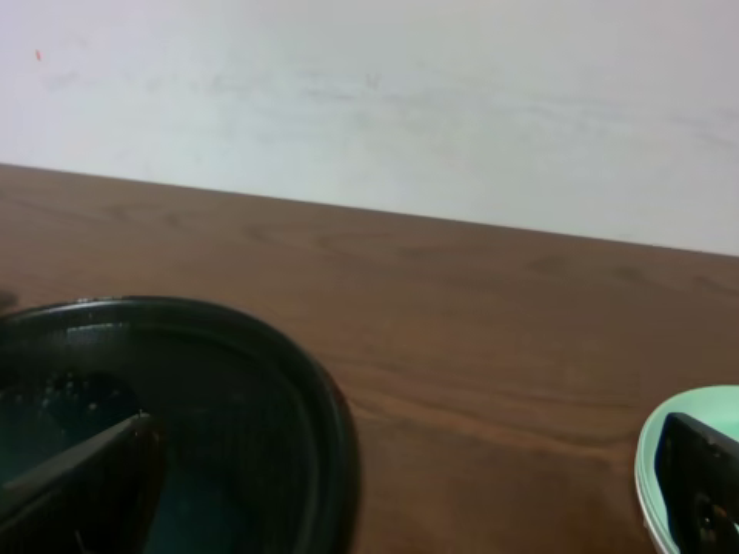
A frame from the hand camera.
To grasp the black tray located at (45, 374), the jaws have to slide left.
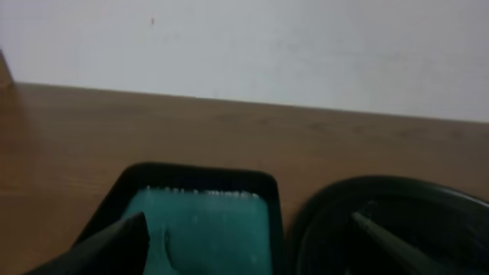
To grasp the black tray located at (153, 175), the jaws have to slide left.
